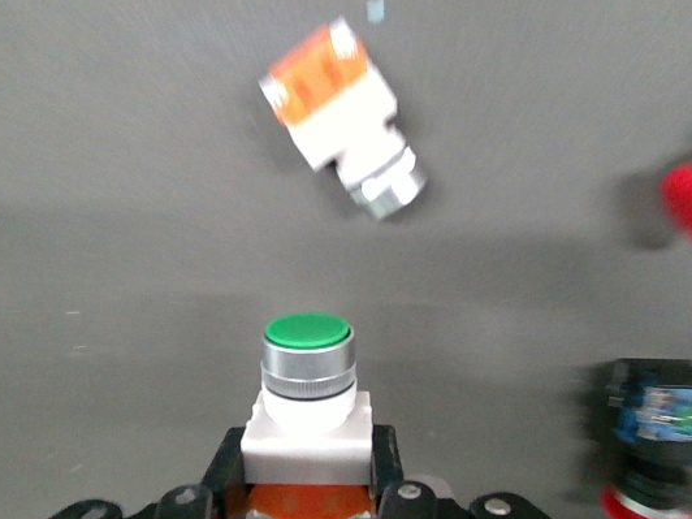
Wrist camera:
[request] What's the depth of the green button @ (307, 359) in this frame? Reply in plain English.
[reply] 5.3 in, roughly.
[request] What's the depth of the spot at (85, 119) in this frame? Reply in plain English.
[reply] 8.1 in, roughly.
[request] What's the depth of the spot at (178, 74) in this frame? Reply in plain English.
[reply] 7.9 in, roughly.
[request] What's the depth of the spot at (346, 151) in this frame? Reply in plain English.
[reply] 7.2 in, roughly.
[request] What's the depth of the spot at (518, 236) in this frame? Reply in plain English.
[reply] 8.4 in, roughly.
